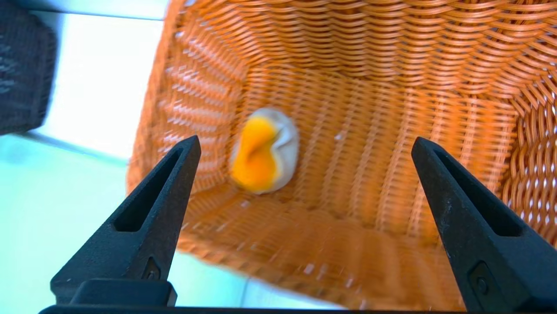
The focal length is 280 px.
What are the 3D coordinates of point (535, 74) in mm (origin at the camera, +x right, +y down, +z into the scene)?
(165, -54, 181)

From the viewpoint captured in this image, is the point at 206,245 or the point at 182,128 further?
the point at 182,128

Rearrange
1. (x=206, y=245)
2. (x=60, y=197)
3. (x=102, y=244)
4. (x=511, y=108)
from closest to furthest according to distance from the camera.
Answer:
(x=102, y=244) → (x=206, y=245) → (x=511, y=108) → (x=60, y=197)

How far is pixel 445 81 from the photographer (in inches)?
8.38

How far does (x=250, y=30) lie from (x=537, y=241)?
22.3 centimetres

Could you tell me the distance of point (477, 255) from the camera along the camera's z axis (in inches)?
2.97

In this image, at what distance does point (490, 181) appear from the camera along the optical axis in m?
0.208

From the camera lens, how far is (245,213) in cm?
22.7

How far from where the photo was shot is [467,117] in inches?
8.47

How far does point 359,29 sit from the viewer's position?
0.195 m

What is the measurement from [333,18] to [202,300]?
27.3 cm

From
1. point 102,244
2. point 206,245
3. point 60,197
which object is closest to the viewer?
point 102,244

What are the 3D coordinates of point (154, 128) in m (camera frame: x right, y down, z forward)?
(-0.093, -0.022, 0.207)

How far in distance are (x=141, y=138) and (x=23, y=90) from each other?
0.246m

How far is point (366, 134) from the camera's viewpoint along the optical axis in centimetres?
23.7

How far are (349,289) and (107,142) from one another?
306mm

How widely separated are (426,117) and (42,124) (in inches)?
17.36

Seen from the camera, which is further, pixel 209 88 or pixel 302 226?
pixel 209 88

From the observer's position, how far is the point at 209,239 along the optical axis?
0.189 metres

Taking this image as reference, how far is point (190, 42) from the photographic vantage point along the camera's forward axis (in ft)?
0.707

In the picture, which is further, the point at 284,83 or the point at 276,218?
the point at 284,83

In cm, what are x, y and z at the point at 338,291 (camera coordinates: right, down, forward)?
(3.3, 7.5, 15.9)

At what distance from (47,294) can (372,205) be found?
15.09 inches
